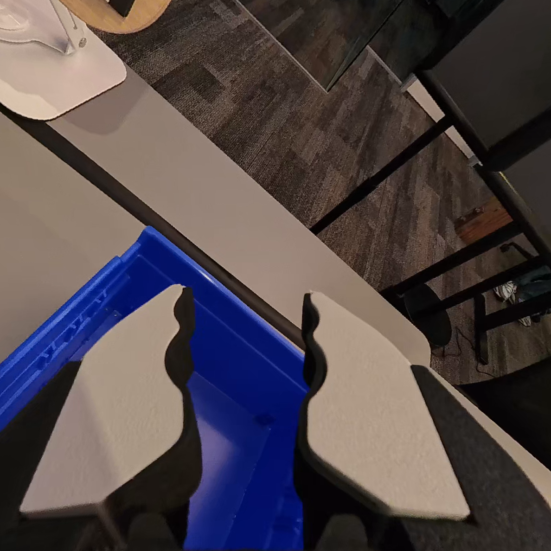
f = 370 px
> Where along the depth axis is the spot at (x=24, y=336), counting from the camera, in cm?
The spot at (x=24, y=336) lies at roughly 26.0 centimeters from the camera.
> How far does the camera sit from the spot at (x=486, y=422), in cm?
The camera is separated from the spot at (x=486, y=422) by 65.3 centimeters.
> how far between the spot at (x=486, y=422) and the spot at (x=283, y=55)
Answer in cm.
Going straight from the spot at (x=486, y=422) to the spot at (x=283, y=55) covers 246.5 centimeters.
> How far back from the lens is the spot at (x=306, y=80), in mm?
In this image, the depth of the spot at (x=306, y=80) is roughly 2554 millimeters.
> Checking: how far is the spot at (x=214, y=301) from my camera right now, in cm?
From the lens, the spot at (x=214, y=301) is about 26.9 centimeters away.
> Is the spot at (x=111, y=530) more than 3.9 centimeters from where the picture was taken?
yes
